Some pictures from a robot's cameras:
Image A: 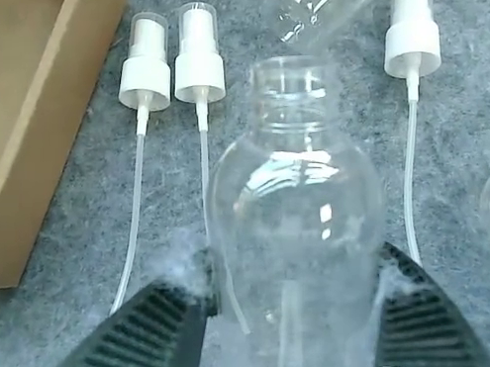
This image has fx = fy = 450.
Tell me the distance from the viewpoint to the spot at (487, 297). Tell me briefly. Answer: The depth is 185 mm.
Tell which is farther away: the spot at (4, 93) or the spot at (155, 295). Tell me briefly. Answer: The spot at (4, 93) is further.
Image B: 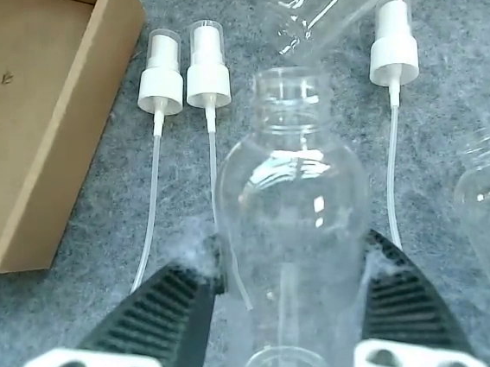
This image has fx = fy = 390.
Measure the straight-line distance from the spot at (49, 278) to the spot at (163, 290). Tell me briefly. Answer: Around 126 mm, point to point.
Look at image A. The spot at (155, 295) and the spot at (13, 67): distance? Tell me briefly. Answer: 170 mm or so.
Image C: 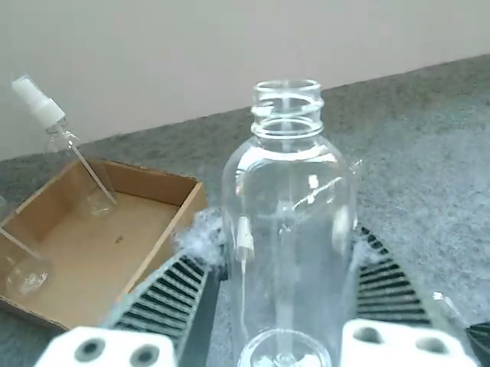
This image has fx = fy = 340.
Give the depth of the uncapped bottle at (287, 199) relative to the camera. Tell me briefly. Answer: Maybe 105 mm.
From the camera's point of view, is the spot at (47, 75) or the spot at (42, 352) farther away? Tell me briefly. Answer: The spot at (47, 75) is the farther one.
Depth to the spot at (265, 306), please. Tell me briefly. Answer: About 119 mm from the camera.
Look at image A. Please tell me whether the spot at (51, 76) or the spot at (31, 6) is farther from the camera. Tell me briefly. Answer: That's the spot at (31, 6).
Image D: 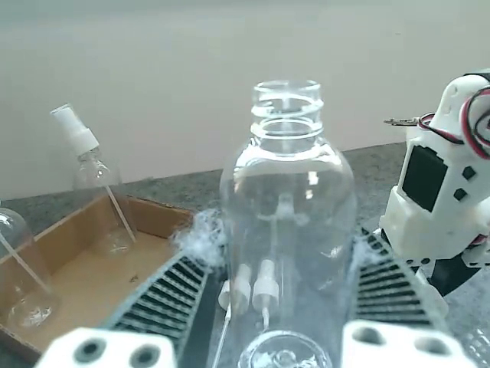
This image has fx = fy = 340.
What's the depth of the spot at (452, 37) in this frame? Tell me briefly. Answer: It's roughly 458 mm from the lens.
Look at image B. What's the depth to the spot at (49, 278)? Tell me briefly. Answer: The camera is 202 mm from the spot at (49, 278).
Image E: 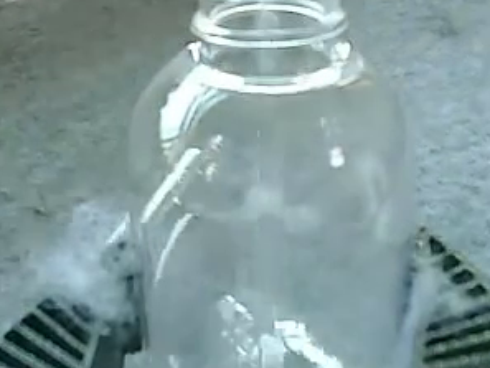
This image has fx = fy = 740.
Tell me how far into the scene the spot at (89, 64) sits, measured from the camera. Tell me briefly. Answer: The depth is 413 mm.
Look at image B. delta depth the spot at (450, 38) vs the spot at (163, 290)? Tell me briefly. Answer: by 102 mm
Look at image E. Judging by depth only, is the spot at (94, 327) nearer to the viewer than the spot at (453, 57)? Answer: yep
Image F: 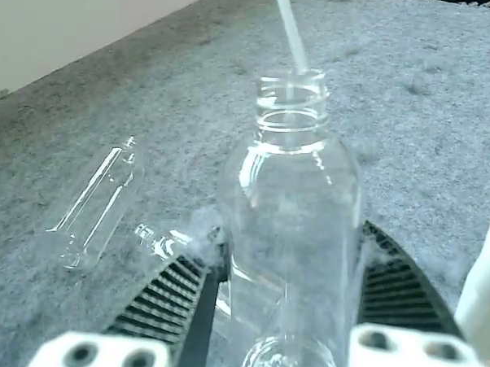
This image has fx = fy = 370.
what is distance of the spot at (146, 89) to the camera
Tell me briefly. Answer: The depth is 412 mm.
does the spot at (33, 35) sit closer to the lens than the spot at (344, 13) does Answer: yep
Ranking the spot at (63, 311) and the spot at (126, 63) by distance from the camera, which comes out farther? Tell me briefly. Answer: The spot at (126, 63), I'd say.
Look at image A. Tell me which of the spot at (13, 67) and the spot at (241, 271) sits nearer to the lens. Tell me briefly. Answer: Should be the spot at (241, 271).
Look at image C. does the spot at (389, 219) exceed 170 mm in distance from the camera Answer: yep
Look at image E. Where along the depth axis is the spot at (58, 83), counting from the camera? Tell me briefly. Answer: The camera is 398 mm from the spot at (58, 83).
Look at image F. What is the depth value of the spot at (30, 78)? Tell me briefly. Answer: 450 mm, roughly.
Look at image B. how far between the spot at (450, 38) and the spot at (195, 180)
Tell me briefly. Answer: approx 154 mm
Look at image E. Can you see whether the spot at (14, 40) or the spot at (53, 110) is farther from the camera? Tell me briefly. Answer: The farther one is the spot at (14, 40).
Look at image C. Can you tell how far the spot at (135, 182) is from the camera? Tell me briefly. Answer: It's roughly 359 mm from the lens.
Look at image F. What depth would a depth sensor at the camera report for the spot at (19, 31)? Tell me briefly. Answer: About 422 mm.
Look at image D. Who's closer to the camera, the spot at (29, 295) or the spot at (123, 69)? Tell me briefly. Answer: Closer: the spot at (29, 295)
